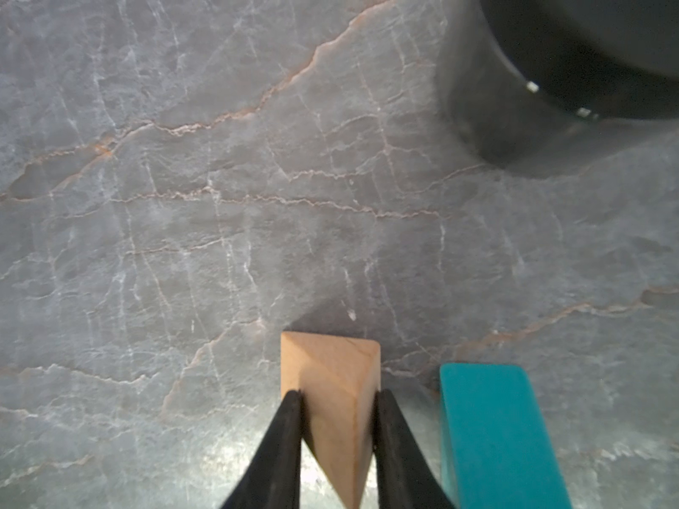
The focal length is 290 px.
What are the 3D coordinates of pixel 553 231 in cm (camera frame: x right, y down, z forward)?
(7.7, -0.8, 10.5)

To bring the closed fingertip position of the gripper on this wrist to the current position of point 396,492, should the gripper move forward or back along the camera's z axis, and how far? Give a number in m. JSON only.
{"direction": "back", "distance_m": 0.037}

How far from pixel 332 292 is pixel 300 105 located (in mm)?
74

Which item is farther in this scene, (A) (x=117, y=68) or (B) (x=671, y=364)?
(A) (x=117, y=68)

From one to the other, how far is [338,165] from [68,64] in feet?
0.469

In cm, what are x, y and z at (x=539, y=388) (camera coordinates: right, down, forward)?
(7.2, 4.6, 10.7)

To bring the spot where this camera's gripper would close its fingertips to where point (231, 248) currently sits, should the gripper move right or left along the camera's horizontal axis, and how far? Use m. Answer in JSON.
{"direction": "left", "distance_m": 0.046}

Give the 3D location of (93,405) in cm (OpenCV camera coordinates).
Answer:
(-11.7, 6.6, 13.4)

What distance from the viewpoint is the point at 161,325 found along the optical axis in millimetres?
128

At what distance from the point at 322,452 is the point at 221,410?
0.061 meters

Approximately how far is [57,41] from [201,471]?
7.96 inches

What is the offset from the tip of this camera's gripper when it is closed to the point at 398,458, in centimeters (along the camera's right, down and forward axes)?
(1.5, -0.5, -3.0)

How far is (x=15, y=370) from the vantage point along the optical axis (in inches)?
5.51

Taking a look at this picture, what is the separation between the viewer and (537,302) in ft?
0.349

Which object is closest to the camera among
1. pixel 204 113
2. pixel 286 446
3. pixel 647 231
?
pixel 286 446

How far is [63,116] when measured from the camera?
5.29 inches

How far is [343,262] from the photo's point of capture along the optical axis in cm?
11.6

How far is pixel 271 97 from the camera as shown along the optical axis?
12.0cm

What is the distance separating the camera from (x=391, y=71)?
4.44 inches

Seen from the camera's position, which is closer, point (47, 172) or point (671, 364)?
point (671, 364)

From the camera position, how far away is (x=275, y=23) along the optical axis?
11.9 cm

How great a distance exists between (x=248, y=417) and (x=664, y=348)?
15.6 centimetres

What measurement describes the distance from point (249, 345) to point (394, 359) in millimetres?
61

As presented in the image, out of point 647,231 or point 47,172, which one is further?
point 47,172

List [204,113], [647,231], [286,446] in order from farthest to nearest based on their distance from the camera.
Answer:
[204,113] → [647,231] → [286,446]

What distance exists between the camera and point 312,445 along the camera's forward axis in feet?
0.231

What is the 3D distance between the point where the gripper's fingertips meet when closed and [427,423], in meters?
0.041
